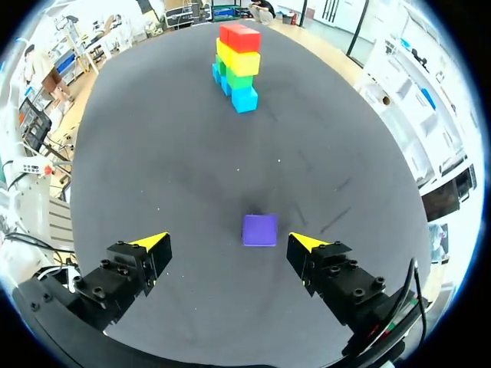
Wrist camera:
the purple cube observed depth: 142 mm
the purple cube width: 32 mm
